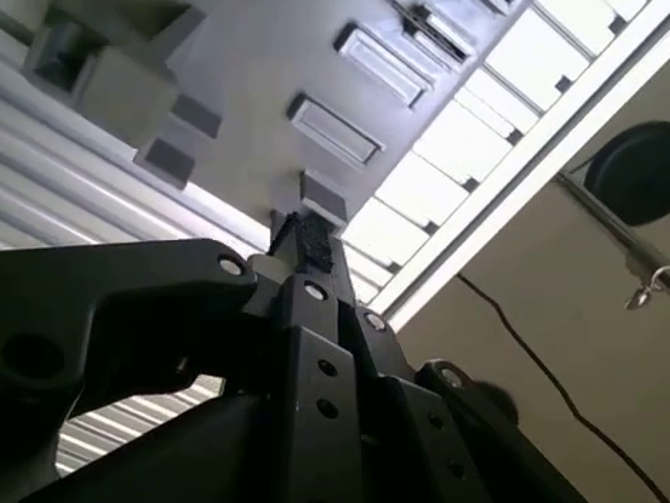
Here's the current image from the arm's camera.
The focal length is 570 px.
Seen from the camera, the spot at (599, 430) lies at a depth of 169 centimetres.
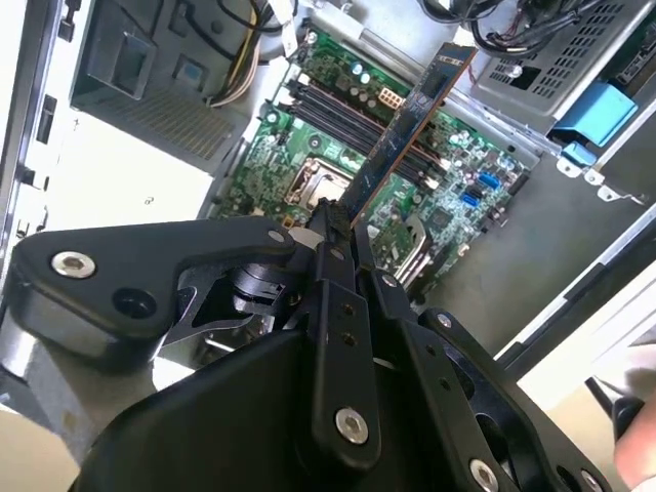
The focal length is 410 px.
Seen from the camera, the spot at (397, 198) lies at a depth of 40 centimetres.
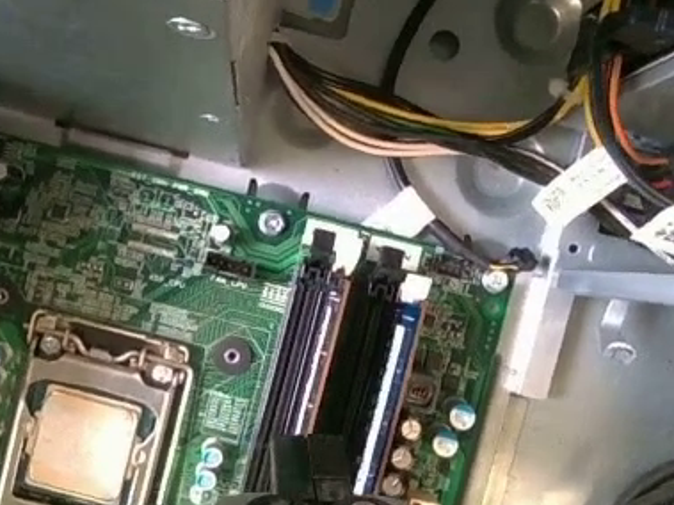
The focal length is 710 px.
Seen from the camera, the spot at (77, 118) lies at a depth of 21 centimetres.
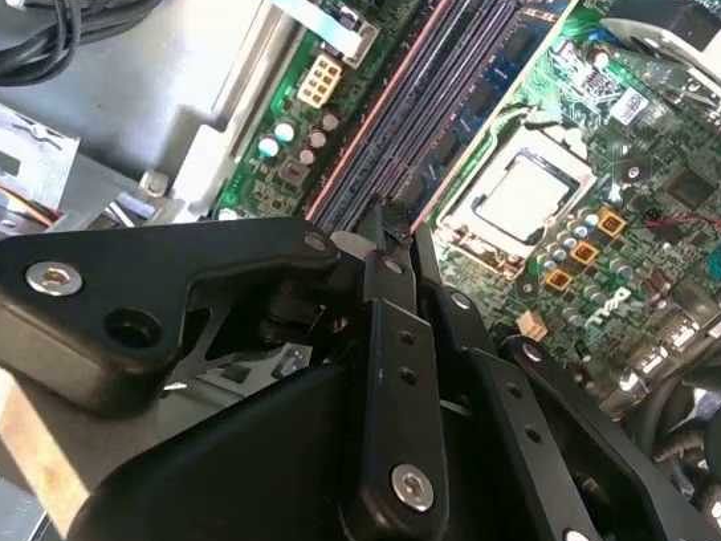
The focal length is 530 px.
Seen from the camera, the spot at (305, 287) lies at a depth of 11 centimetres.
